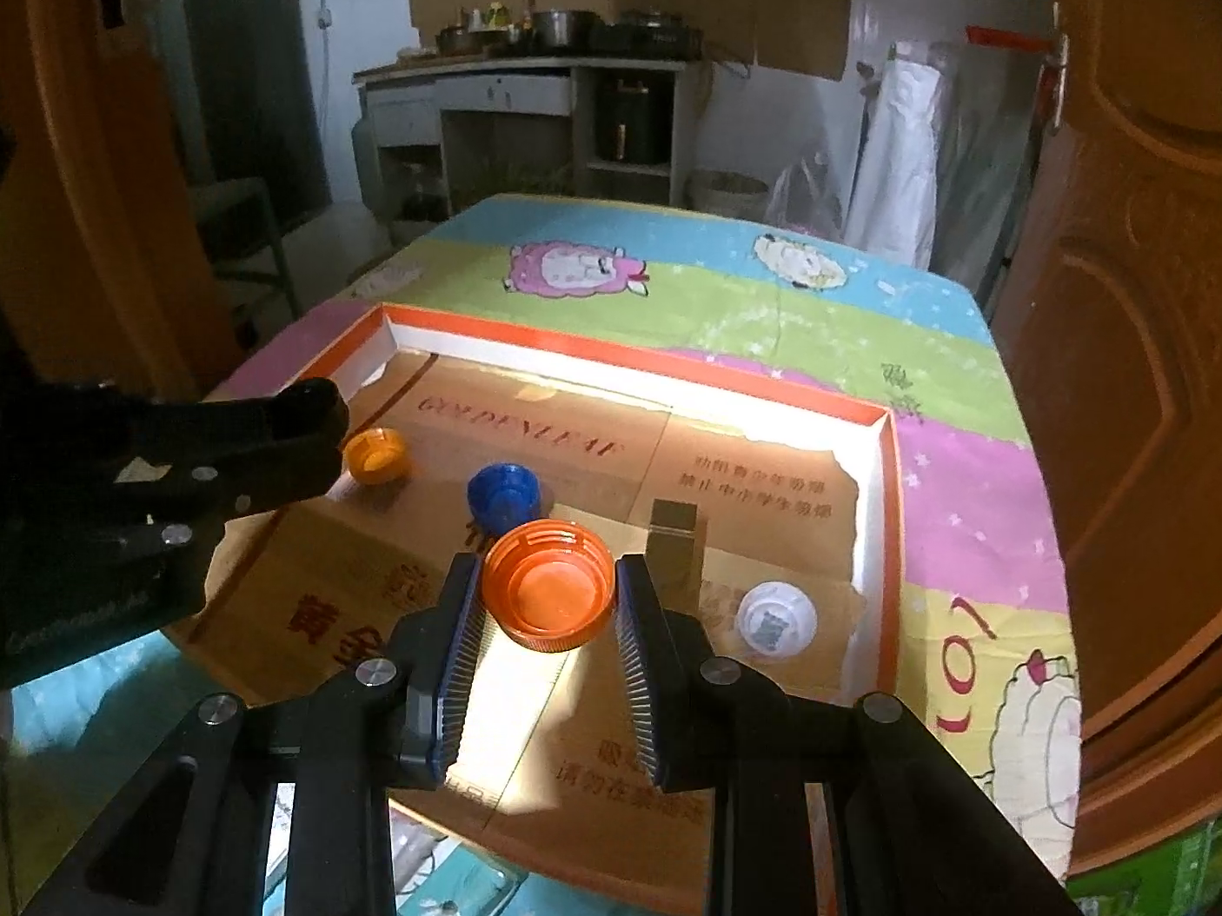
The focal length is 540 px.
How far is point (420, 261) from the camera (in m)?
0.449
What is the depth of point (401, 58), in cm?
163.3
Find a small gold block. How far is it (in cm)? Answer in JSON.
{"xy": [673, 544], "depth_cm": 19.1}
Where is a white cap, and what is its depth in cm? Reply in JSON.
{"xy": [774, 618], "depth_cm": 17.3}
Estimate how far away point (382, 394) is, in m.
0.302
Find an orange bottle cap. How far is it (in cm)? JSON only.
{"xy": [551, 594], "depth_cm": 12.2}
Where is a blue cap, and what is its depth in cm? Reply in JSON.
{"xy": [503, 494], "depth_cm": 22.0}
